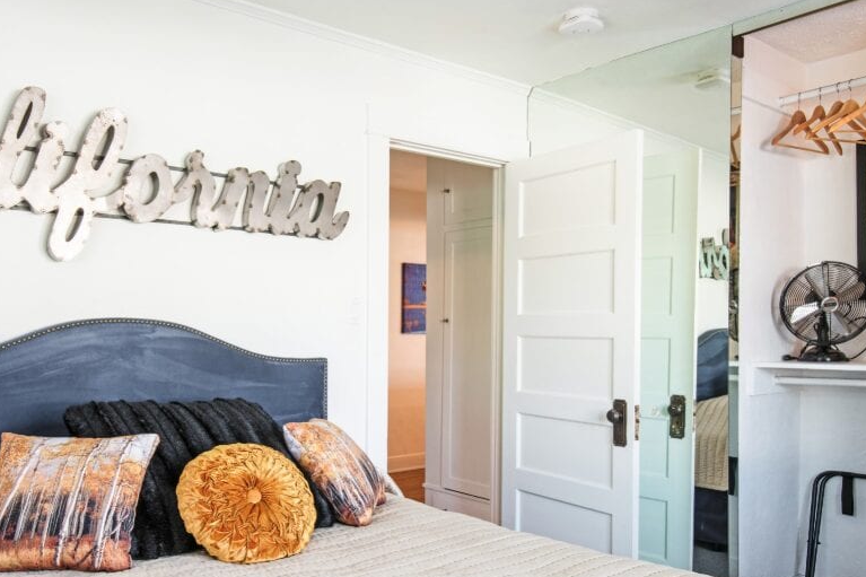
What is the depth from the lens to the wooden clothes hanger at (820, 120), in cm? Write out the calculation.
Opposite edges: (822, 105), (822, 152)
Physical size across the line of sight ≈ 18.8 cm
Apparent size = 152 - 105 = 47 px
Focal length ≈ 710 px
Distance from the camera = focal length * physical size / apparent size = 710 * 18.8 / 47 = 284.0 cm
